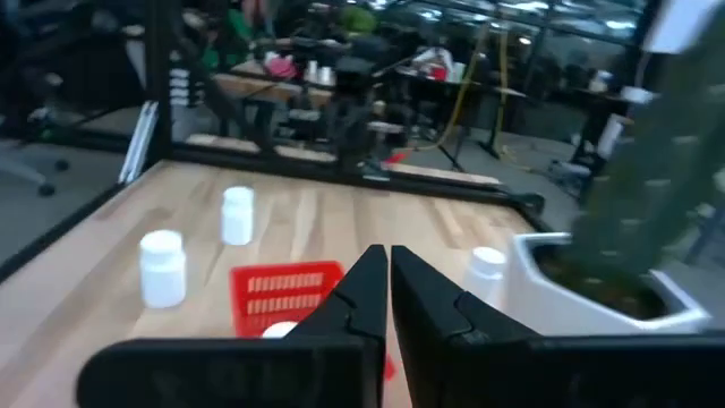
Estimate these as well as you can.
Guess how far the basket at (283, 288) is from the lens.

0.39 meters

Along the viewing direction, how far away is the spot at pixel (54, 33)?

0.70 meters

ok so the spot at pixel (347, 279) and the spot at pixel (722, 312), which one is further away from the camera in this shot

The spot at pixel (722, 312)

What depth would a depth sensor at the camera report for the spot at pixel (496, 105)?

4.17 meters

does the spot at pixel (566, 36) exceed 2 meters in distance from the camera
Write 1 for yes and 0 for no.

1

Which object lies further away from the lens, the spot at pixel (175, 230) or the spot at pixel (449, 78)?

The spot at pixel (449, 78)

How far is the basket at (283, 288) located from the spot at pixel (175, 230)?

0.21 meters

